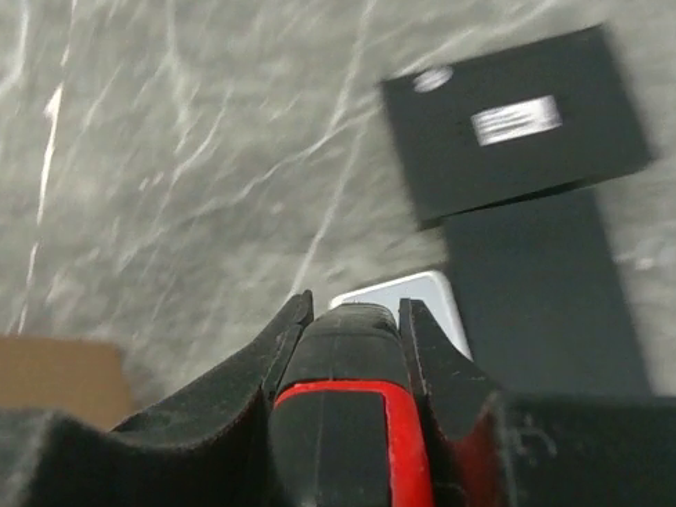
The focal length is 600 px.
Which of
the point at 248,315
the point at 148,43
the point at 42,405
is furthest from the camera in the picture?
the point at 148,43

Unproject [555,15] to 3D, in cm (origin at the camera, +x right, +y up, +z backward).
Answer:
(15.5, 17.0, -41.1)

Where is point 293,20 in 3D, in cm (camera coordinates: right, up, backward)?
(-3.1, 16.8, -43.0)

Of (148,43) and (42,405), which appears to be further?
(148,43)

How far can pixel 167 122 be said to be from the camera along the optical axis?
424 mm

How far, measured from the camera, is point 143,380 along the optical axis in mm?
391

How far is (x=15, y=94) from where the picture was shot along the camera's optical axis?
440mm

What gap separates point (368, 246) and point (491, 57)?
14.8 cm

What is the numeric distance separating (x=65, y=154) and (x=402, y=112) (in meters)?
0.23

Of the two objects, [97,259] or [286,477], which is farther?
[97,259]

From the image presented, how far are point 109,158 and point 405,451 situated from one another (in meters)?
0.40

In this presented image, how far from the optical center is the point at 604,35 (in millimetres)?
378

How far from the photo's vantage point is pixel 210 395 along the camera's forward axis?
0.09m

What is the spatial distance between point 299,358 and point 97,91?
394 mm

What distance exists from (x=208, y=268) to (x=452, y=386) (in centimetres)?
32.9

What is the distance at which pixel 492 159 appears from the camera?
369 mm

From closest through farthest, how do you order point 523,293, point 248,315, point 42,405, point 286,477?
point 286,477 < point 42,405 < point 523,293 < point 248,315

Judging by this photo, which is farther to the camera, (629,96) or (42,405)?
(629,96)

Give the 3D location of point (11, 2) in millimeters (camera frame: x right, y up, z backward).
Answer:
(-241, 187, -456)

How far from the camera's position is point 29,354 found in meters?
0.31

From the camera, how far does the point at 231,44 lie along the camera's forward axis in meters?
0.43

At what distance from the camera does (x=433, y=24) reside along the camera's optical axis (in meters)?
0.42

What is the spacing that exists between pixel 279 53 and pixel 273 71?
0.048 feet
